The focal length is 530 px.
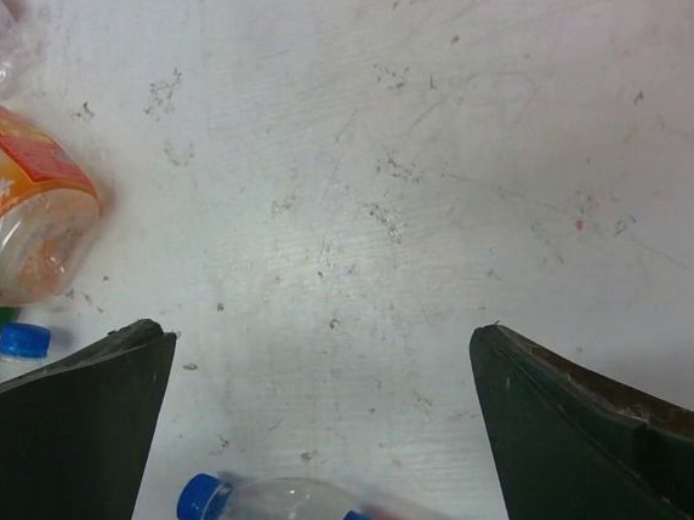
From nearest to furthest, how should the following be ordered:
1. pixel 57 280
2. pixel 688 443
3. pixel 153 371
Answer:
pixel 688 443
pixel 153 371
pixel 57 280

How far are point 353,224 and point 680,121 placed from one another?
18.2cm

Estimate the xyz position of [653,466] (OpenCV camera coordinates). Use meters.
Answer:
(0.040, 0.027, 0.069)

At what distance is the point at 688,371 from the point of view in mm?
267

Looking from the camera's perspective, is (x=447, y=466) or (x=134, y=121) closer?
(x=447, y=466)

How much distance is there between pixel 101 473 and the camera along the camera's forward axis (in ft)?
0.337

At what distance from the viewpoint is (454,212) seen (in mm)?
306

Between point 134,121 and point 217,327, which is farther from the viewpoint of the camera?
point 134,121

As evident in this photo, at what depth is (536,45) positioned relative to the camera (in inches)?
11.90

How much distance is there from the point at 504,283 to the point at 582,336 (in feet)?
0.160

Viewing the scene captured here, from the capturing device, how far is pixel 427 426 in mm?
299

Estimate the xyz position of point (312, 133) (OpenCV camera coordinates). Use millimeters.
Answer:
(-22, -80, 335)

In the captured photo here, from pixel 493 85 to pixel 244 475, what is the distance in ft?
0.917

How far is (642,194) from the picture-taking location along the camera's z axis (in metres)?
0.280

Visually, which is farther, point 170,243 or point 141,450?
point 170,243

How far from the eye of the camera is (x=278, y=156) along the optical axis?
0.340m

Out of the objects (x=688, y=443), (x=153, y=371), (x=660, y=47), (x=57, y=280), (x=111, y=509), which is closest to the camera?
(x=688, y=443)

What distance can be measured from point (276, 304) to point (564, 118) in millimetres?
200

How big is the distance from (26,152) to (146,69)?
0.102 metres

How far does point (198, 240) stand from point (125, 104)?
0.394ft

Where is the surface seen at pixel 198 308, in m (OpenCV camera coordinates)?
(-0.099, 0.032, 0.345)

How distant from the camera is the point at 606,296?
0.281 meters

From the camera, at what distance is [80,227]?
0.358m
